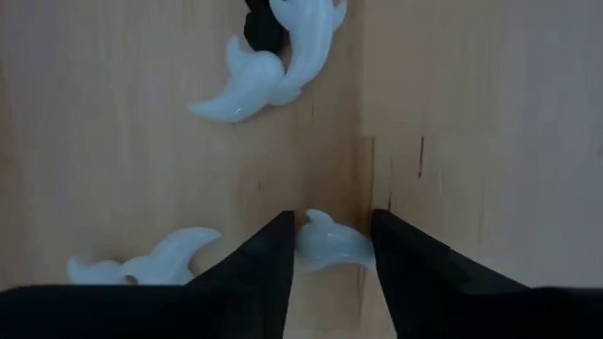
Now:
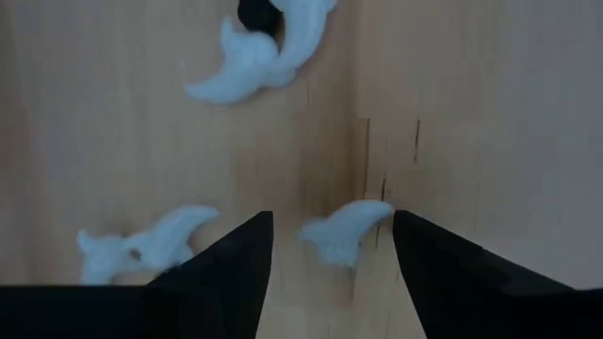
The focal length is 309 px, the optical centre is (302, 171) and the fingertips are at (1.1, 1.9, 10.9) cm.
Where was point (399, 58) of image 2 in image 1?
[404, 75]
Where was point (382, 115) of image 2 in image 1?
[387, 132]
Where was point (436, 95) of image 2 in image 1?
[441, 110]
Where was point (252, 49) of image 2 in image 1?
[258, 68]
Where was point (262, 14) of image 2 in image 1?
[270, 33]
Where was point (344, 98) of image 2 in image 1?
[349, 116]
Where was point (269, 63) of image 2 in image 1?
[275, 82]
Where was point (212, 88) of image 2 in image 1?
[215, 107]
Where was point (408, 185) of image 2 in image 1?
[414, 203]
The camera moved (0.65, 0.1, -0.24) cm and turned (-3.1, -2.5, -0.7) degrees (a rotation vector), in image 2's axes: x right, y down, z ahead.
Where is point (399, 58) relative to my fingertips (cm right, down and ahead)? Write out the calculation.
Match in image 1: (404, 75)
Lens distortion: small
Corrected for the turn = (404, 75) rotated by (3.1, 2.5, 0.7) degrees = (423, 56)
Parallax in x = 423 - 399 = 24 px
Pixels from centre = 423 - 302 = 121 px
Depth = (focal length * move right - pixels from centre * move ahead) / parallax = (309 * 0.65 - 121 * (-0.24)) / 24 = (200.85 - (-29.04)) / 24 = 229.89 / 24 = 9.6 cm
Right of the camera = (x - centre x) * depth / focal length = (399 - 302) * 9.6 / 309 = 3.0 cm
Down from the camera = (y - centre y) * depth / focal length = (58 - 171) * 9.6 / 309 = -3.5 cm
Offset = (right, down, depth) - fingertips = (3.0, -3.5, 9.6) - (1.1, 1.9, 10.9) = (1.9, -5.4, -1.3) cm
Would closing now pinch that exact spot? no
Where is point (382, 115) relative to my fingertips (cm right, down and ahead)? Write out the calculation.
Match in image 1: (387, 132)
Lens distortion: small
Corrected for the turn = (387, 132) rotated by (3.1, 2.5, 0.7) degrees = (403, 115)
Parallax in x = 403 - 382 = 21 px
Pixels from centre = 403 - 302 = 101 px
Depth = (focal length * move right - pixels from centre * move ahead) / parallax = (309 * 0.65 - 101 * (-0.24)) / 21 = (200.85 - (-24.24)) / 21 = 225.09 / 21 = 10.7 cm
Right of the camera = (x - centre x) * depth / focal length = (382 - 302) * 10.7 / 309 = 2.8 cm
Down from the camera = (y - centre y) * depth / focal length = (115 - 171) * 10.7 / 309 = -1.9 cm
Offset = (right, down, depth) - fingertips = (2.8, -1.9, 10.7) - (1.1, 1.9, 10.9) = (1.7, -3.8, -0.2) cm
Would closing now pinch that exact spot? no
